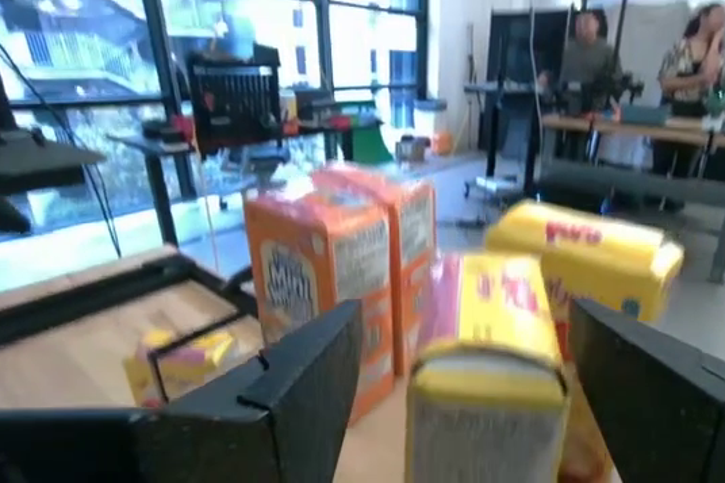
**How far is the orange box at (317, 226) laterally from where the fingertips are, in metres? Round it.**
0.06 metres to the left

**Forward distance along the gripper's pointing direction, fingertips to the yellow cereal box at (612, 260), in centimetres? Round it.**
6 centimetres

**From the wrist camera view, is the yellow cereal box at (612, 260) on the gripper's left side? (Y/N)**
N

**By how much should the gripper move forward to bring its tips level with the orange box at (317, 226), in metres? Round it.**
0.10 metres

